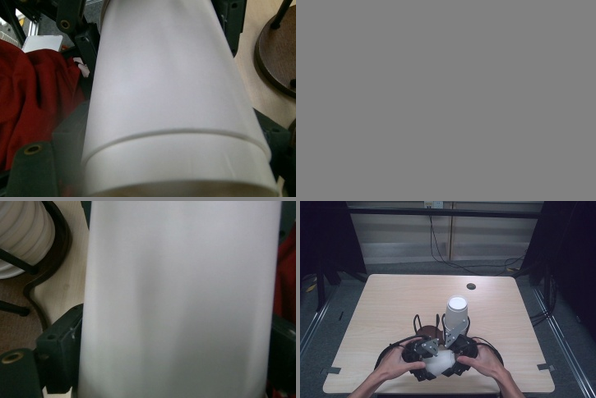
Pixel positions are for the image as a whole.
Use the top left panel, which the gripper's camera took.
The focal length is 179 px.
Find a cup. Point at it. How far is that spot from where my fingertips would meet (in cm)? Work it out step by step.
Where the fingertips would meet: pixel (159, 112), depth ≈ 11.2 cm
Cup: pixel (169, 102), depth ≈ 5.9 cm
Forward = object depth - fingertip depth = 5.9 - 11.2 = -5.3 cm
Right of the fingertips ≈ -0.1 cm
Down from the fingertips ≈ -0.7 cm
Straight-line distance = √(forward² + right² + down²) = √((-5.3)² + (-0.1)² + (-0.7)²) = 5.3 cm
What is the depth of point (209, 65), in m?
0.07
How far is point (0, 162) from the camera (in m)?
0.21
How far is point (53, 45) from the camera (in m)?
1.02
